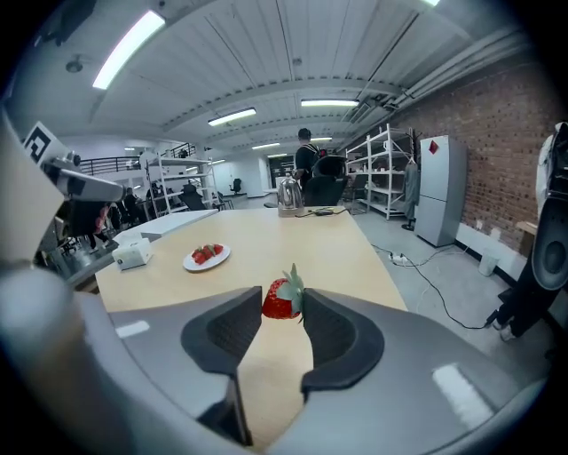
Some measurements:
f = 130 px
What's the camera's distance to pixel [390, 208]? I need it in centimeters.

Its depth is about 260.4 cm.

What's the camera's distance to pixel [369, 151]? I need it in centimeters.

Its depth is about 285.0 cm.

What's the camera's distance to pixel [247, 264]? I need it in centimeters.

Its depth is about 35.4 cm.

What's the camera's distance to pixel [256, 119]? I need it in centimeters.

Its depth is about 339.7 cm.

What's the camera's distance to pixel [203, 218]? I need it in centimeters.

Its depth is about 102.0 cm.

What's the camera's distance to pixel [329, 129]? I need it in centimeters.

Its depth is about 429.5 cm.

